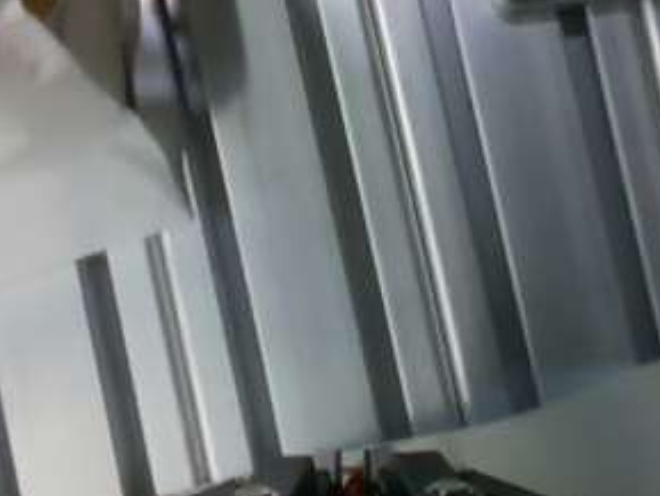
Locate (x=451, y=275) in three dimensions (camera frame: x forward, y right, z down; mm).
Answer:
(309, 36, 8)

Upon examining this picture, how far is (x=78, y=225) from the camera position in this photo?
31.1cm

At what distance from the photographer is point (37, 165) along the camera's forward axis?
30.3 cm

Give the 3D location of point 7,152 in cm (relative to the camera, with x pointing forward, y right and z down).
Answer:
(29.3, -9.0, -2.7)

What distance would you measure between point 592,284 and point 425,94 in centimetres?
7.5

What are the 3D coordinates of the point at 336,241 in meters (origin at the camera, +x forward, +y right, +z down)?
(0.310, 0.002, -0.002)

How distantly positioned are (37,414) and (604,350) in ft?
0.558

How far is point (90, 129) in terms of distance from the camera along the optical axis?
290mm

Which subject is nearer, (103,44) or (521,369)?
(103,44)

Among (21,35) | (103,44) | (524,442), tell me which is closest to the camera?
(21,35)

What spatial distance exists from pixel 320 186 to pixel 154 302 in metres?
0.061

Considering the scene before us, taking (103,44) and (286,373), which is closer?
(103,44)

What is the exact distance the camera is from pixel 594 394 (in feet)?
1.005

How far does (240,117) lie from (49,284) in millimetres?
76

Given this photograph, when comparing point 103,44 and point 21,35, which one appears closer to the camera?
point 21,35

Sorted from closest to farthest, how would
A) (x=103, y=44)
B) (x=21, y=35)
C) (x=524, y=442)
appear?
(x=21, y=35), (x=103, y=44), (x=524, y=442)

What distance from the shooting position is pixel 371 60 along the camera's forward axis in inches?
12.13

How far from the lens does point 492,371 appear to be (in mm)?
309

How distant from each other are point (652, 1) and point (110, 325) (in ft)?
0.622

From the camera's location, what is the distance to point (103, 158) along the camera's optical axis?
1.000 feet

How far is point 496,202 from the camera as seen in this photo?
0.307 meters

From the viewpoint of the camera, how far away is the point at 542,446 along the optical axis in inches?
12.10

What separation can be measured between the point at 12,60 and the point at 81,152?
1.80 inches
